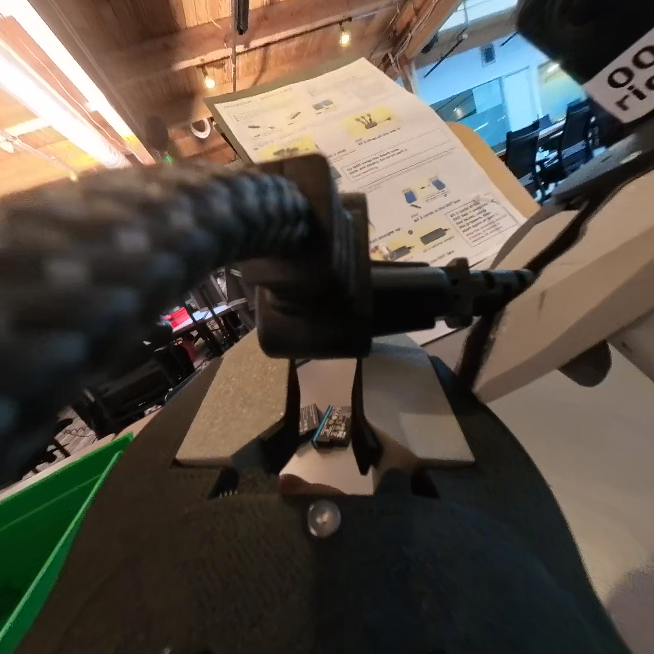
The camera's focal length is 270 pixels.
**When you look at this picture and think about how far things are from the camera, which would you say is nearer, point 89,162 or point 73,26?**
point 73,26

**What is the distance between the camera and point 369,35? Use m. Number only.**
4.2

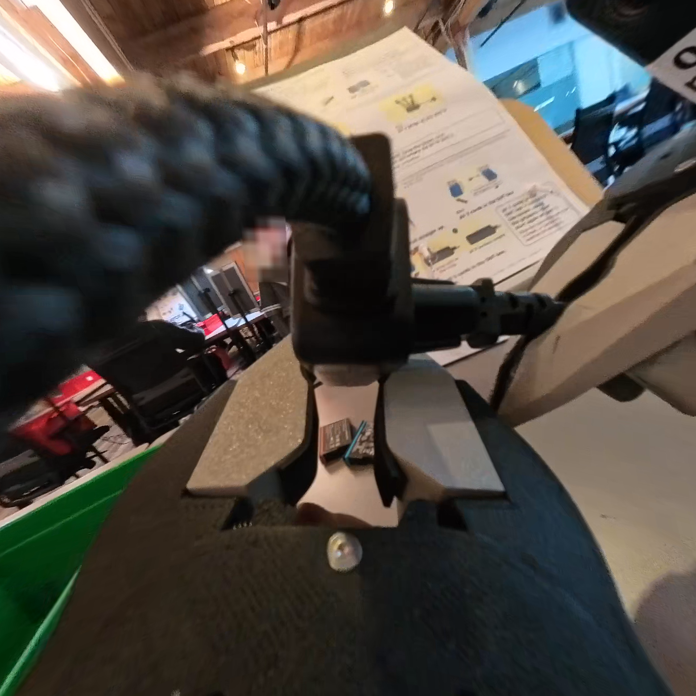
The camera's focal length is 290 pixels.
**When you look at this picture and think about how far things are from the camera, which would you say is nearer, point 56,18 or point 684,432?**
point 684,432

**What is the distance between the camera and point 128,55? Use m. Number only.**
2.8

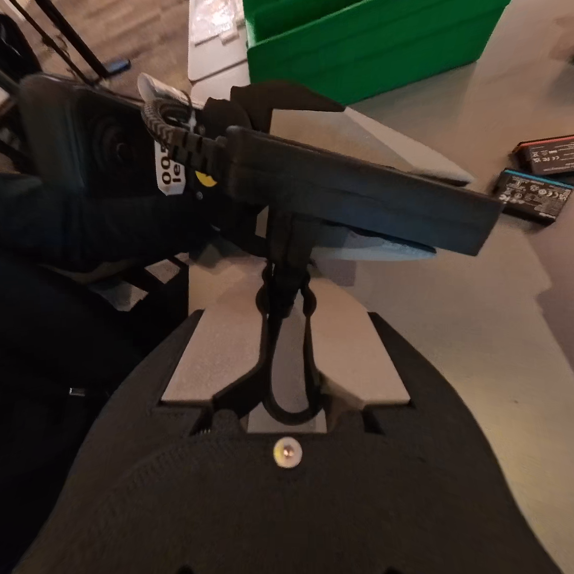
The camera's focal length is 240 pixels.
**When you look at this picture and think about how far things are from the camera, which would you say is nearer, point 570,99 or point 7,104?**
point 570,99

**What is the distance between the camera and point 476,326? Use m. Number only.**
0.2

